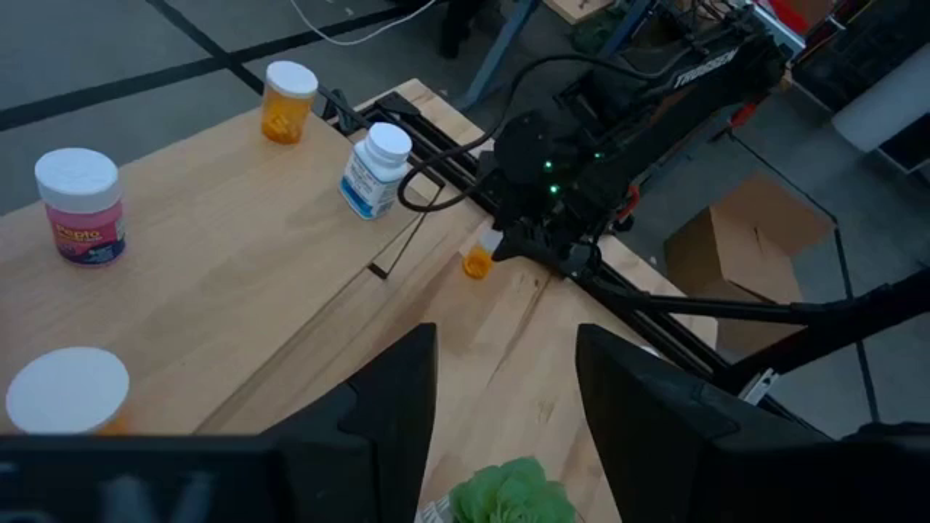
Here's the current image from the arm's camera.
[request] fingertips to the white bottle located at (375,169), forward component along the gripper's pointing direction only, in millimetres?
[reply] About 321 millimetres
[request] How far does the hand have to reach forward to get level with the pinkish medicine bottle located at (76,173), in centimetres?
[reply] About 17.8 centimetres
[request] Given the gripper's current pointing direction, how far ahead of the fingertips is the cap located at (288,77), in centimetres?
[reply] About 36.0 centimetres
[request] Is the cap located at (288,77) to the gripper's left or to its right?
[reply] Left
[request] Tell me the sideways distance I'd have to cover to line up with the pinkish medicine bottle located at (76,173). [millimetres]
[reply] 241 millimetres to the left
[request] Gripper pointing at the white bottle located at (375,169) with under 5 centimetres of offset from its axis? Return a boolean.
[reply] False
